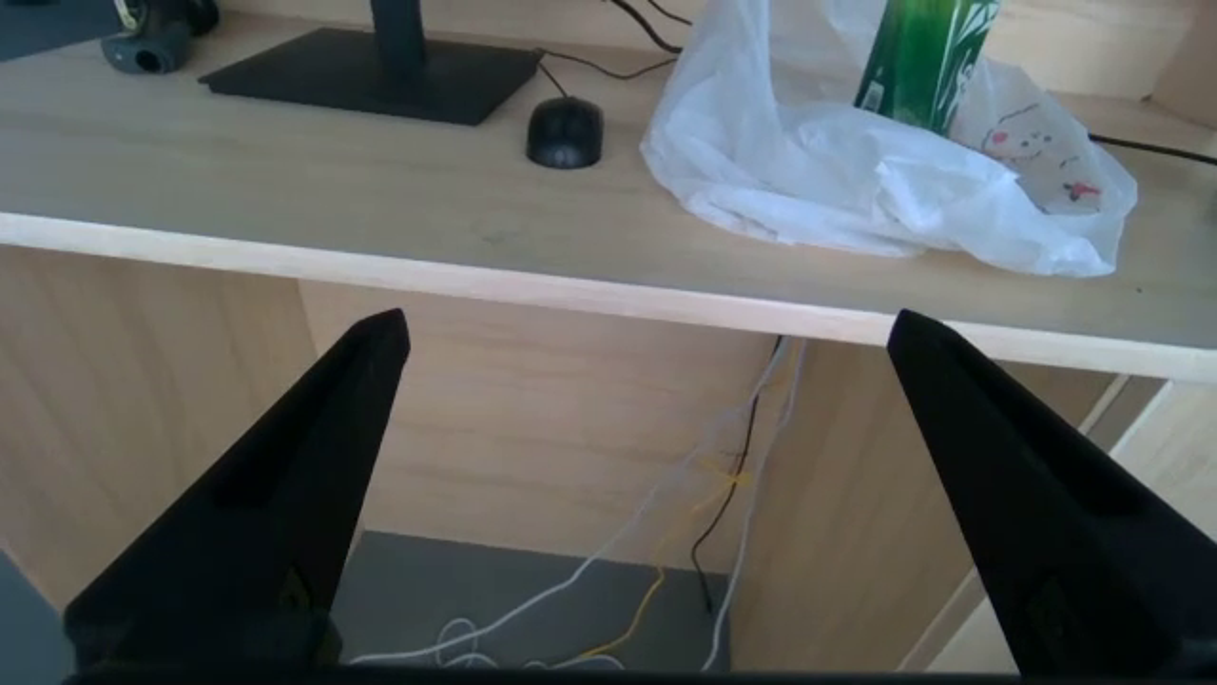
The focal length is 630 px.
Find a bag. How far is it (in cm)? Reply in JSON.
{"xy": [835, 155], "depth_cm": 30.1}
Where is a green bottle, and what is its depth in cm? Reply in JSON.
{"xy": [928, 46], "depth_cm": 36.1}
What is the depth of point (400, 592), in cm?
111.7
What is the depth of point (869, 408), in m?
0.606
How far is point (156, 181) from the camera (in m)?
0.353
